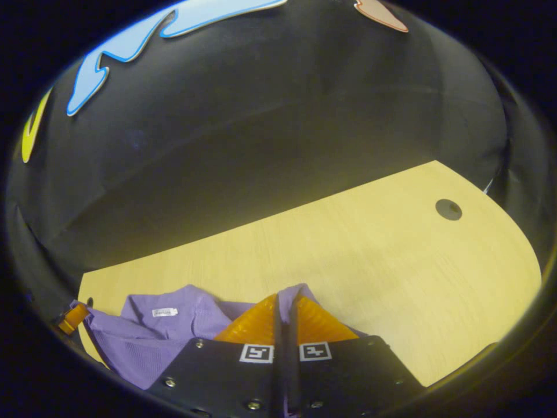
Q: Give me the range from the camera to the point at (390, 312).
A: Looks like 141 millimetres.
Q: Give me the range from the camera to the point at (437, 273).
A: Looks like 150 millimetres.
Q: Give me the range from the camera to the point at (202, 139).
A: Looks like 202 millimetres.
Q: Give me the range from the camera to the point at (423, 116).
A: Looks like 232 millimetres.
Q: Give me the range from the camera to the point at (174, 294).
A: Looks like 222 millimetres.
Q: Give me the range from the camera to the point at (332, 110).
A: Looks like 210 millimetres.
